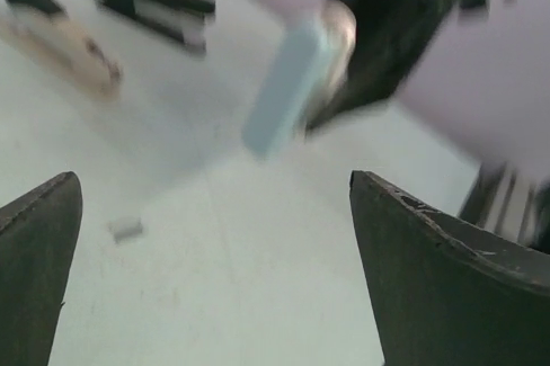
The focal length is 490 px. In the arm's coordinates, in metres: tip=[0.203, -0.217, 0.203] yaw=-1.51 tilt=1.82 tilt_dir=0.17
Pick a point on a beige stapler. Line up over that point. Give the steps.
Beige stapler: at (62, 44)
Spot straight below the gripper: below the image
Offset right in the image: about -0.101 m
Offset up in the image: about 0.320 m
Image right, in the arm's axes = (cos(yaw), sin(yaw)) = (cos(-1.51), sin(-1.51)) = (0.061, -0.998)
Image up, in the arm's axes = (-sin(yaw), cos(yaw)) = (0.998, 0.061)
Move = offset right * image right + offset up * image up = -0.101 * (0.061, -0.998) + 0.320 * (0.998, 0.061) = (0.313, 0.120) m
Goal = tip + move = (0.203, -0.217) + (0.313, 0.120) = (0.516, -0.097) m
Length of the move = sqrt(0.313^2 + 0.120^2) = 0.335 m
Lined up before the move (within 0.02 m)? 0.335 >= 0.02, so no
